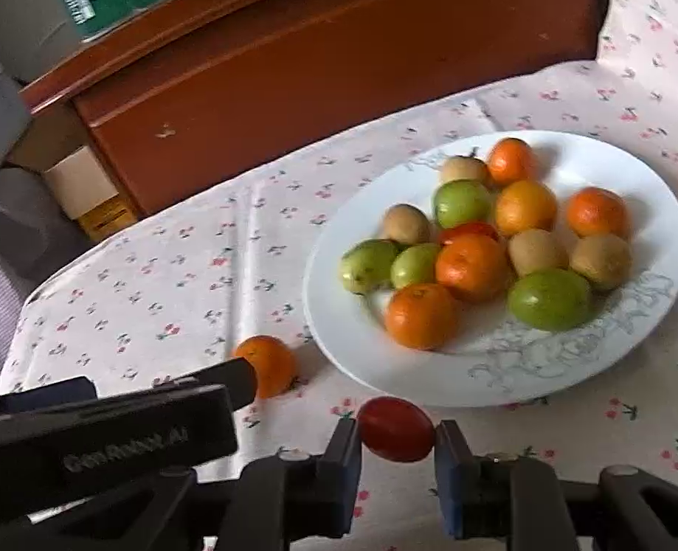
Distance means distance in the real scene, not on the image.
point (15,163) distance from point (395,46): 18 in
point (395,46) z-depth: 16 in
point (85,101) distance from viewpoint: 16 in
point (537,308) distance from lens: 9 in
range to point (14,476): 4 in
